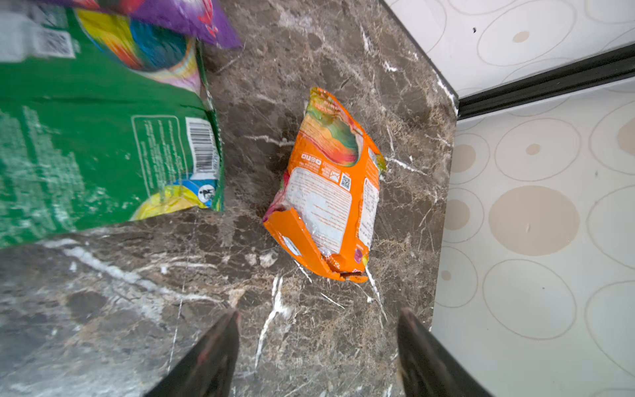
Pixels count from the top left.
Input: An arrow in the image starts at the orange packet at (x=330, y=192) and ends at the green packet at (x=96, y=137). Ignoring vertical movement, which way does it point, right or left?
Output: left
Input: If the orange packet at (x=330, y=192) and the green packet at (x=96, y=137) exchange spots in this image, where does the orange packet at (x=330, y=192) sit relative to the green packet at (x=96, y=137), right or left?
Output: left
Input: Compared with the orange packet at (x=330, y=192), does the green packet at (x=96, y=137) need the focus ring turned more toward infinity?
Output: no
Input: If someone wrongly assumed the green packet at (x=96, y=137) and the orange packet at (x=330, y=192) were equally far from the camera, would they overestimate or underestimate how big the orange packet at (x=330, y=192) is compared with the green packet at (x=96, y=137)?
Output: underestimate
